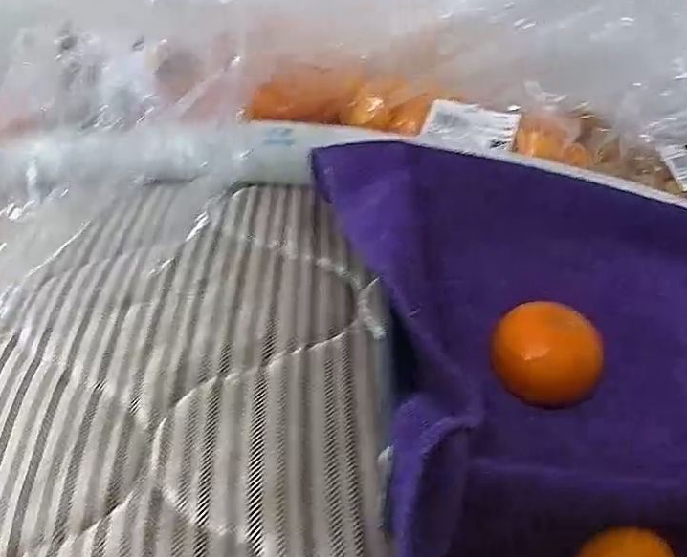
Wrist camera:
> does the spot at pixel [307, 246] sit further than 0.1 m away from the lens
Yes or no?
yes
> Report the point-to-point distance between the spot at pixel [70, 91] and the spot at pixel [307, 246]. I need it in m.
0.148 m
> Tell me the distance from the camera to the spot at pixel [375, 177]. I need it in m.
0.270 m
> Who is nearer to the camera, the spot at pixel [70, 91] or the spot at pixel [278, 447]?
the spot at pixel [278, 447]
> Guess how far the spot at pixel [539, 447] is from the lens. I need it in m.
0.184 m
